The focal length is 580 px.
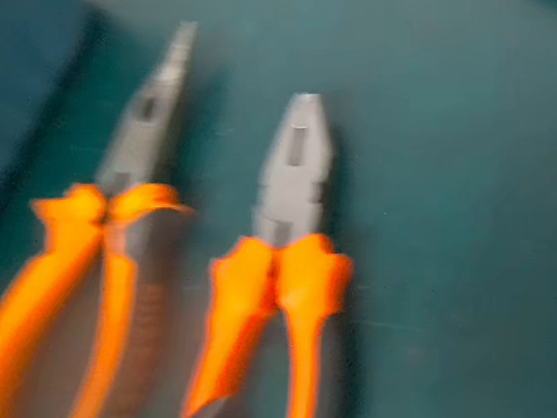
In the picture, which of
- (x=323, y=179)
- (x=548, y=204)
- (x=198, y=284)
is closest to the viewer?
(x=548, y=204)

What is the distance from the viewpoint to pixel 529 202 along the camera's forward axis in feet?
0.680

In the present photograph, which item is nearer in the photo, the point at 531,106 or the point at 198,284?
the point at 531,106

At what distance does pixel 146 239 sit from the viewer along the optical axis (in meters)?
0.257

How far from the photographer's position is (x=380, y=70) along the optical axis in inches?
10.06

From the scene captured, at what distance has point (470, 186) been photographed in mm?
220

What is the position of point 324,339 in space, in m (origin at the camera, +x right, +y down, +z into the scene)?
(0.017, 0.041, 0.215)

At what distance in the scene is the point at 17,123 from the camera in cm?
30.8

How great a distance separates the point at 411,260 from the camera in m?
0.221

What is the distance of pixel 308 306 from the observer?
217 millimetres

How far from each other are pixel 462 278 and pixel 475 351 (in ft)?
0.080

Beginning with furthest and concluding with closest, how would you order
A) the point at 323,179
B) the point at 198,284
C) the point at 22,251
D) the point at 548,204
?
the point at 22,251
the point at 198,284
the point at 323,179
the point at 548,204

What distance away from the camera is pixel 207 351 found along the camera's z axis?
9.42 inches

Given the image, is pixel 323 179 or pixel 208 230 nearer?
pixel 323 179

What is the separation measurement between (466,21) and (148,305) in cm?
16.4

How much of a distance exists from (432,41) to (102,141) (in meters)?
0.150

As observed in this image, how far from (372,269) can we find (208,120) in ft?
0.335

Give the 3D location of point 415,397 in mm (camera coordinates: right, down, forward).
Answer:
(46, 60, 205)

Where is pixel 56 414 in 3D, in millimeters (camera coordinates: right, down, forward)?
(-69, 64, 261)

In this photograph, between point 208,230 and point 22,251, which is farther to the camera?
point 22,251

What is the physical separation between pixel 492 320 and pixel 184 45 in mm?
182

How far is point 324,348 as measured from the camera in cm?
21.4
